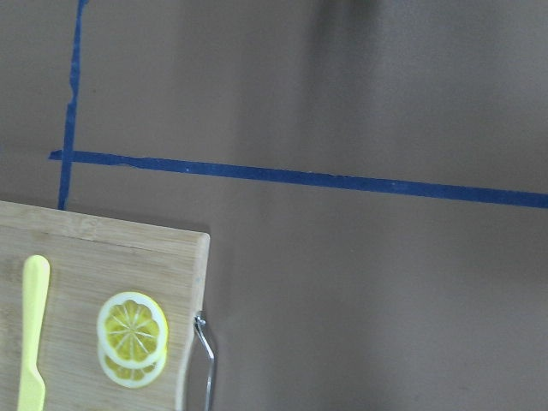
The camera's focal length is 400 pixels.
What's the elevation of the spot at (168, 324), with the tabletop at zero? 18 millimeters
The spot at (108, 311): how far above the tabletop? 24 millimeters
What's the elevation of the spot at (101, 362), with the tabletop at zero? 21 millimeters
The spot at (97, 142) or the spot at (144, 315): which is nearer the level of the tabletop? the spot at (97, 142)
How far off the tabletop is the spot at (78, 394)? 18 millimeters
